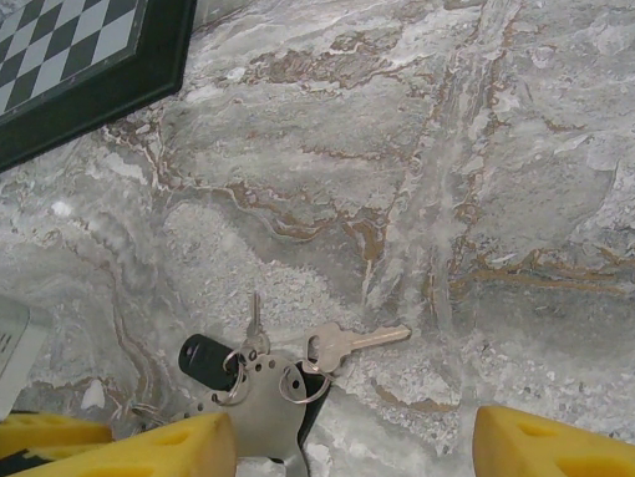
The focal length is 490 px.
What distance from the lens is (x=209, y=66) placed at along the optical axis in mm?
379

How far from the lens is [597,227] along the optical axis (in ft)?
0.608

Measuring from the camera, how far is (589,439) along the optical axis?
0.072 meters

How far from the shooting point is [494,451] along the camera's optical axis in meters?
0.079

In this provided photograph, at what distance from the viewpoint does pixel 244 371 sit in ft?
0.792

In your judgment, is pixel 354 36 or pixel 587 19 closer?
pixel 587 19

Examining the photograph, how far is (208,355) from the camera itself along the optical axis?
0.828 feet

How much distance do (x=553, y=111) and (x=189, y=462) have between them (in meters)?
0.210

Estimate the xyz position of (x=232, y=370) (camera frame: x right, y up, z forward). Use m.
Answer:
(-0.043, -0.066, 0.245)

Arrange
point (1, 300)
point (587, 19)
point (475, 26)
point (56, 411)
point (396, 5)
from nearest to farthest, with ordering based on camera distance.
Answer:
point (1, 300) < point (587, 19) < point (475, 26) < point (396, 5) < point (56, 411)

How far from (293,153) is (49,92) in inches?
9.75

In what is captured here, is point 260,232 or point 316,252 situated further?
point 260,232

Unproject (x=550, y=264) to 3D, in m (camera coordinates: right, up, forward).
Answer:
(0.094, -0.010, 0.189)

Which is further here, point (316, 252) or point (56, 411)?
point (56, 411)

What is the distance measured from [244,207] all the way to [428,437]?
0.561 ft

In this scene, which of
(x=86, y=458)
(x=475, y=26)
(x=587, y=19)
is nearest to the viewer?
(x=86, y=458)

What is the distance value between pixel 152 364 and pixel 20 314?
12.3cm

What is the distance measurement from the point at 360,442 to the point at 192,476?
14.4 centimetres

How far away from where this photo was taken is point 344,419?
0.692ft

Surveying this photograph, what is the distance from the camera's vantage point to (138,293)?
0.319 metres

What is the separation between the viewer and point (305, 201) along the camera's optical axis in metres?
0.273

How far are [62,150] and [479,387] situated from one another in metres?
0.422

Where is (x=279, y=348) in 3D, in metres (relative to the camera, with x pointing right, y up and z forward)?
(-0.019, -0.055, 0.244)
